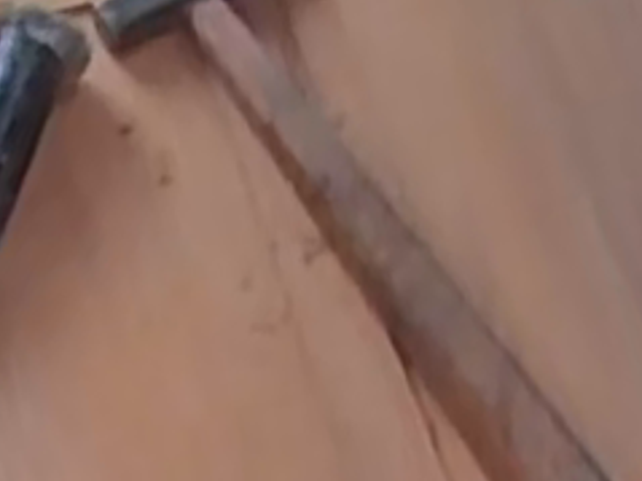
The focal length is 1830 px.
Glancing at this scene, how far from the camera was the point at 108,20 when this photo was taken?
0.732 meters

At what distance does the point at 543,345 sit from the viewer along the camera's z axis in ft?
2.238

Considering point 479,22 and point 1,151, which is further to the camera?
point 479,22

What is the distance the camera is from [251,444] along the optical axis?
2.214ft

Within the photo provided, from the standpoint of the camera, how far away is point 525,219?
72.0cm

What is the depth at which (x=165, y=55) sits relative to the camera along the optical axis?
0.736m

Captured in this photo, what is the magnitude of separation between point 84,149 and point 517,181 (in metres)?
0.172

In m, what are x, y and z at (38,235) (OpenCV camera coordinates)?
(-0.110, -0.002, 0.707)

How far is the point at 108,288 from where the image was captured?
0.700 metres

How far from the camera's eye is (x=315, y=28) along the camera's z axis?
0.767 metres

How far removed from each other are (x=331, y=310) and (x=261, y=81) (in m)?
0.095

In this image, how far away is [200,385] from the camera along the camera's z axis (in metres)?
0.685

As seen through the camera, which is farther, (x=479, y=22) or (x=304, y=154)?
(x=479, y=22)

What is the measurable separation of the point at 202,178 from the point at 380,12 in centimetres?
11.8

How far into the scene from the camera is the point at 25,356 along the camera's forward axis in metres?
0.683

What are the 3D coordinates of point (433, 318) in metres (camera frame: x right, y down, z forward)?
(0.041, 0.028, 0.676)

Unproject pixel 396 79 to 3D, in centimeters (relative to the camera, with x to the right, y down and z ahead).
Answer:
(3.1, -6.7, 76.2)

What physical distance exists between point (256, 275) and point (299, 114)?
0.067 metres

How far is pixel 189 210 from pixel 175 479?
0.111 metres

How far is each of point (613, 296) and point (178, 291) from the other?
0.540 ft
